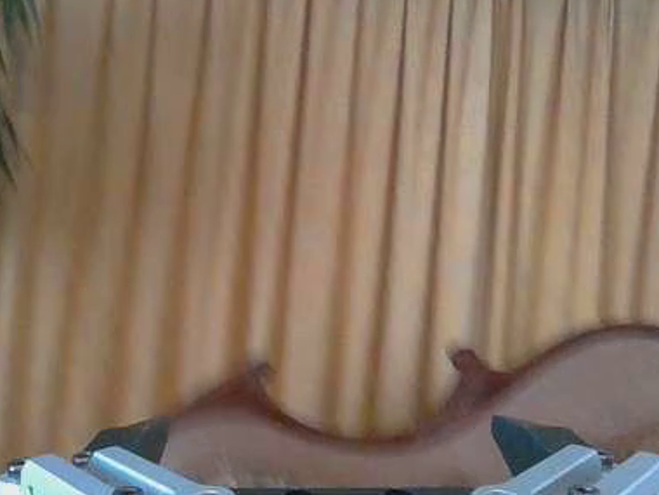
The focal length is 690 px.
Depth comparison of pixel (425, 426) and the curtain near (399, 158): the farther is the curtain near (399, 158).
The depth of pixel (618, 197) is 256 centimetres.
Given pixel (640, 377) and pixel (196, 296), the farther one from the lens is pixel (196, 296).
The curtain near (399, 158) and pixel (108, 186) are 101 centimetres apart.
